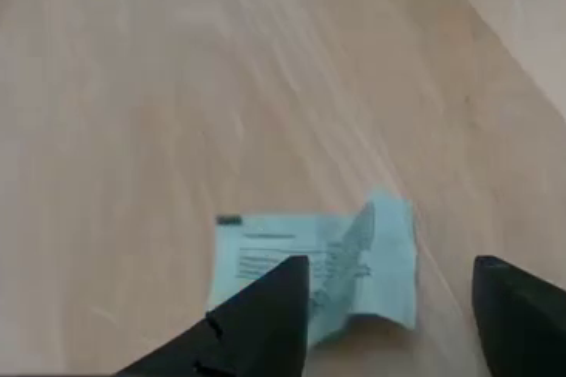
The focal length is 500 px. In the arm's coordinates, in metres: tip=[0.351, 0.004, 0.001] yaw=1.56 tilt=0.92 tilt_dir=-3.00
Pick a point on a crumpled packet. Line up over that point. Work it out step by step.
Crumpled packet: pixel (339, 268)
Spot straight below the gripper: (390, 278)
Gap right in the picture ≈ -0.012 m
Gap up in the picture ≈ 0.004 m
Picture right, in the arm's axes = (cos(yaw), sin(yaw)) = (cos(1.56), sin(1.56)) = (0.011, 1.000)
Picture up, in the arm's axes = (-sin(yaw), cos(yaw)) = (-1.000, 0.011)
Move = gap right × picture right + gap up × picture up = -0.012 × (0.011, 1.000) + 0.004 × (-1.000, 0.011) = (-0.004, -0.012) m
New position = tip + move = (0.351, 0.004) + (-0.004, -0.012) = (0.347, -0.008) m
Length of the move = √((-0.004)² + (-0.012)²) = 0.013 m
Already lined up (within 0.02 m)? 0.013 < 0.02, so yes
